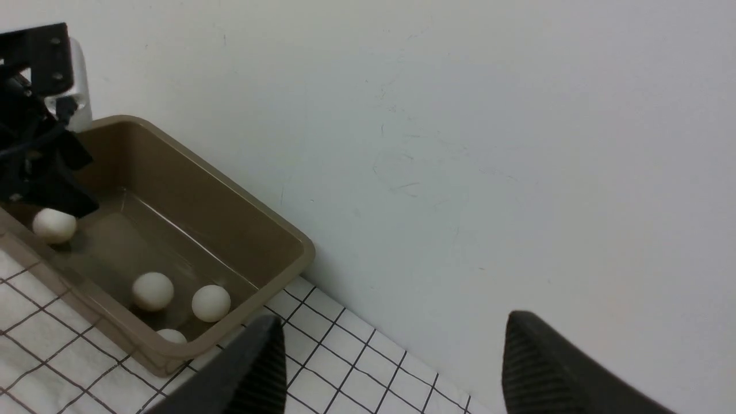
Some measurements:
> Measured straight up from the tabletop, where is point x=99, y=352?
Relative to the tabletop, the height of point x=99, y=352 is 0.0 centimeters.
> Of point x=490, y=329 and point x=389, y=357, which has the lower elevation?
Of point x=490, y=329 and point x=389, y=357, point x=389, y=357 is lower.
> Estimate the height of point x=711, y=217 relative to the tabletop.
Point x=711, y=217 is 34.4 centimeters above the tabletop.
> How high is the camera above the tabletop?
The camera is 47.6 centimeters above the tabletop.
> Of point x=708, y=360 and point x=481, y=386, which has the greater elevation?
Of point x=708, y=360 and point x=481, y=386, point x=708, y=360 is higher.
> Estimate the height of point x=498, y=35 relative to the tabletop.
Relative to the tabletop, the height of point x=498, y=35 is 38.8 centimeters.
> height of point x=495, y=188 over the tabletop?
Point x=495, y=188 is 25.9 centimeters above the tabletop.
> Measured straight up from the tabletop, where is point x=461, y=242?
Relative to the tabletop, the height of point x=461, y=242 is 18.1 centimeters.
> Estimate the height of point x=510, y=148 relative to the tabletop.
Relative to the tabletop, the height of point x=510, y=148 is 30.4 centimeters.
